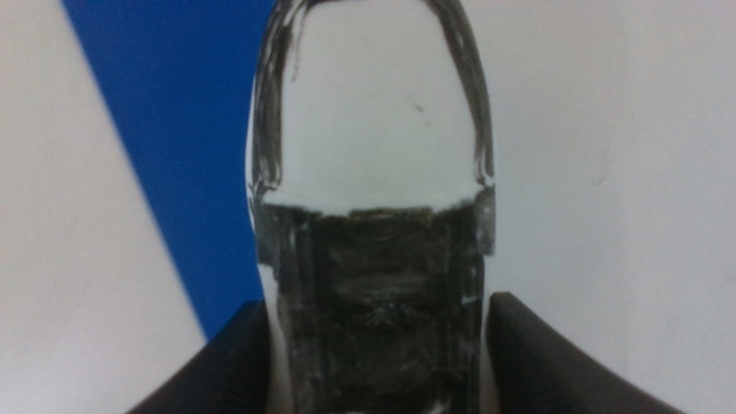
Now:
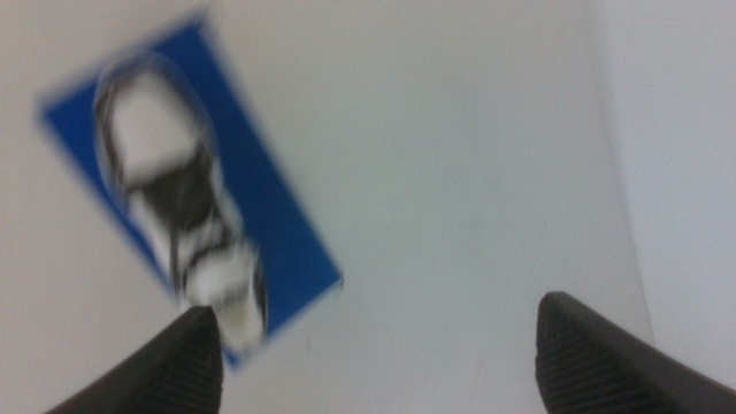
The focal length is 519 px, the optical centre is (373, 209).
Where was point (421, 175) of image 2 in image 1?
[620, 218]
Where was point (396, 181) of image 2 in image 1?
[577, 215]
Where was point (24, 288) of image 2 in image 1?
out of view
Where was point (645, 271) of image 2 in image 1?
out of view
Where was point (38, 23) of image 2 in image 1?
out of view
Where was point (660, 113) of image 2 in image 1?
out of view
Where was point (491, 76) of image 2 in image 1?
out of view
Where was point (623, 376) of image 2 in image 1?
on the gripper
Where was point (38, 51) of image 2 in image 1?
out of view
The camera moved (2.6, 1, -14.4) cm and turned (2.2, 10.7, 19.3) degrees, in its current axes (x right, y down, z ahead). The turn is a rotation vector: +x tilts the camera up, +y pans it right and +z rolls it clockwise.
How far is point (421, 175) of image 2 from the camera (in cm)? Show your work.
Same point in image 1: (620, 218)
Lens distortion: small
Corrected for the turn = (620, 218) rotated by (-2.2, -10.7, -19.3) degrees = (504, 175)
Shift in x = 504 - 421 = 83 px
Pixels from centre = 504 - 373 = 131 px
Depth = (focal length * move right - pixels from centre * move ahead) / shift = (519 * 2.6 - 131 * (-14.4)) / 83 = (1349.4 - (-1886.4)) / 83 = 3235.8 / 83 = 39.0 cm
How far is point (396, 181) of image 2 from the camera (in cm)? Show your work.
Same point in image 1: (577, 215)
Lens distortion: small
Corrected for the turn = (577, 215) rotated by (-2.2, -10.7, -19.3) degrees = (468, 185)
Shift in x = 468 - 396 = 72 px
Pixels from centre = 468 - 373 = 95 px
Depth = (focal length * move right - pixels from centre * move ahead) / shift = (519 * 2.6 - 95 * (-14.4)) / 72 = (1349.4 - (-1368)) / 72 = 2717.4 / 72 = 37.7 cm
